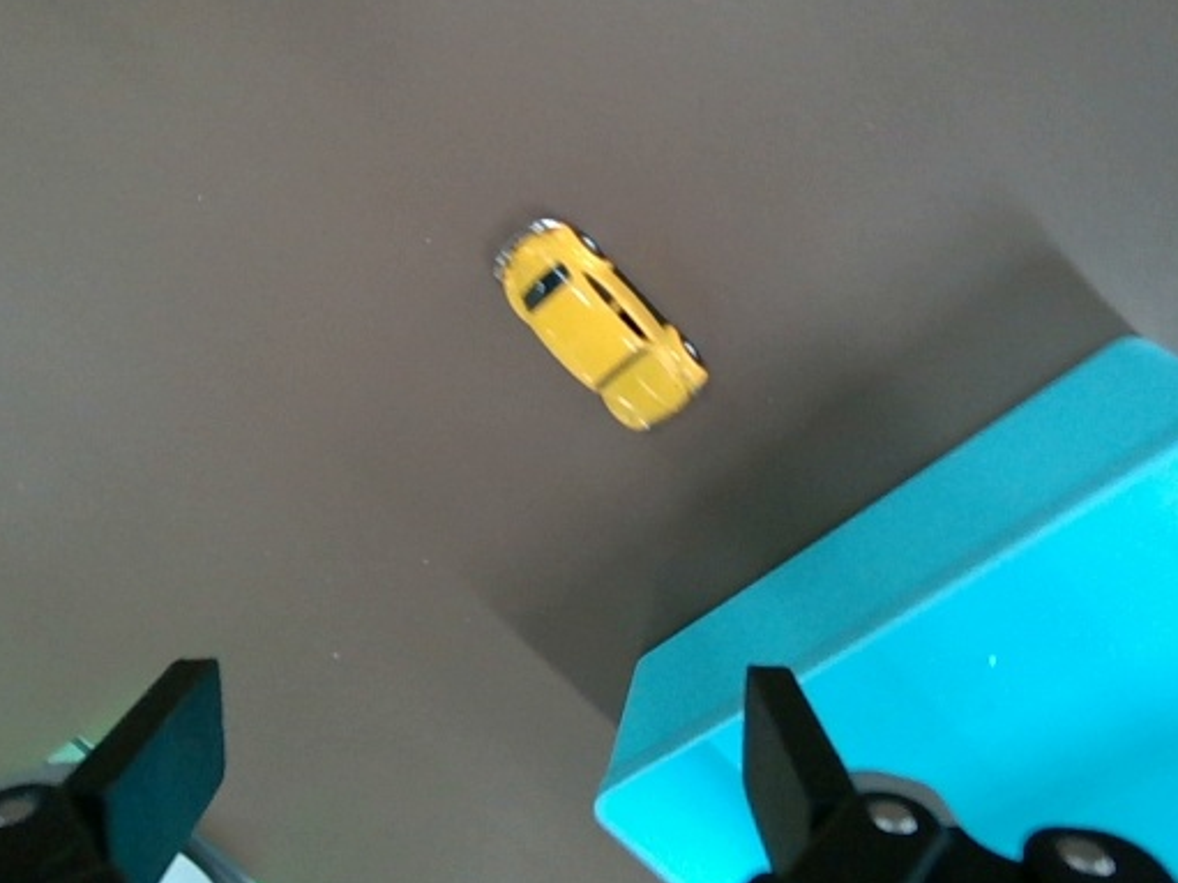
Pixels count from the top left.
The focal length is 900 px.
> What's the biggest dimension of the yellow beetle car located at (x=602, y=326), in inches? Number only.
4.4
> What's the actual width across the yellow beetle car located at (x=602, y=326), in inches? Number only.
1.9
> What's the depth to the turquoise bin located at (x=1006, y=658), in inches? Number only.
18.0
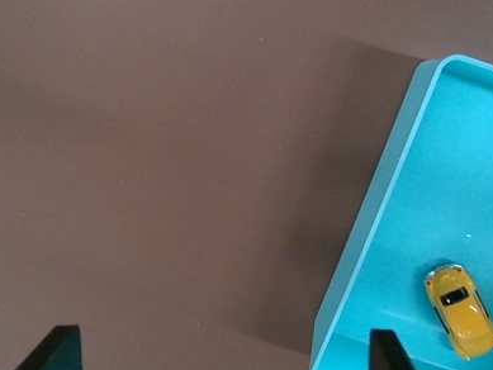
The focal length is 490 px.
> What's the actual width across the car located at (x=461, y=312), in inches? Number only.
1.7
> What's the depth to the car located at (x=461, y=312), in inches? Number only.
18.8
